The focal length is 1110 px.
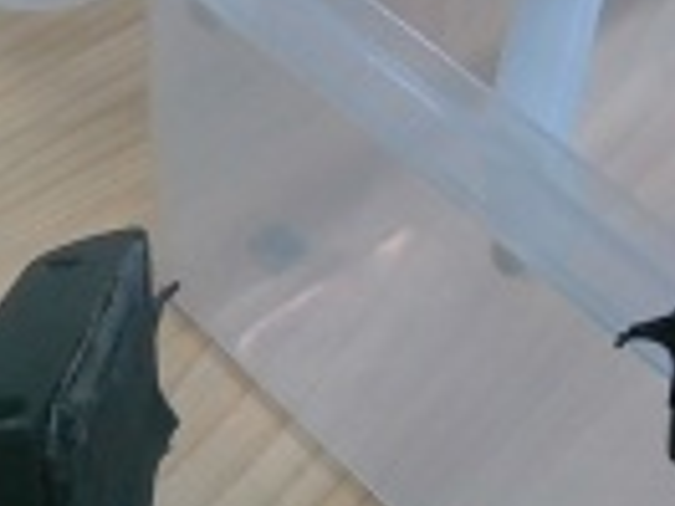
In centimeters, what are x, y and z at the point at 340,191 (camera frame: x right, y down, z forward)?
(0.0, -0.9, 17.1)

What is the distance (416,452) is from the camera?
0.192 meters

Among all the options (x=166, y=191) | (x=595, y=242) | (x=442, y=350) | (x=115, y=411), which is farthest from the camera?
(x=166, y=191)

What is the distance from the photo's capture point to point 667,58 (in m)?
0.309

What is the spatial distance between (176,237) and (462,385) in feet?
0.242

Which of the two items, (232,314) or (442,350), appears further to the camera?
(232,314)

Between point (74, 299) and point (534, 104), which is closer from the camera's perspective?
point (74, 299)

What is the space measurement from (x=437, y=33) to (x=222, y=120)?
0.130 m

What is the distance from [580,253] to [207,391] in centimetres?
11.0

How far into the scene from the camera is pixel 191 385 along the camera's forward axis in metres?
0.223

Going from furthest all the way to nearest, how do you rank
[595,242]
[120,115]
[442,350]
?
[120,115], [442,350], [595,242]

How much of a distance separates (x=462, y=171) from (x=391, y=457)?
7.7 centimetres

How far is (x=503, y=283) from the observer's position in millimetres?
154

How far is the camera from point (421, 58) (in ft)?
0.448

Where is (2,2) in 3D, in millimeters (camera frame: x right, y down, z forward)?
(-78, -58, 261)

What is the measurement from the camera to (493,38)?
303 mm

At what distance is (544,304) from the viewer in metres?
0.150

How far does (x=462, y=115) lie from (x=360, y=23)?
1.8 centimetres

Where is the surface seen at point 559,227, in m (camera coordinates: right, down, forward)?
(0.027, -0.003, 0.133)

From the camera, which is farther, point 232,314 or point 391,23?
point 232,314

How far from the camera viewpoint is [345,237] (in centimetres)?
17.7

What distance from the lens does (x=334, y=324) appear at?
192 mm

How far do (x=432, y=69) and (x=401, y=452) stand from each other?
0.272ft
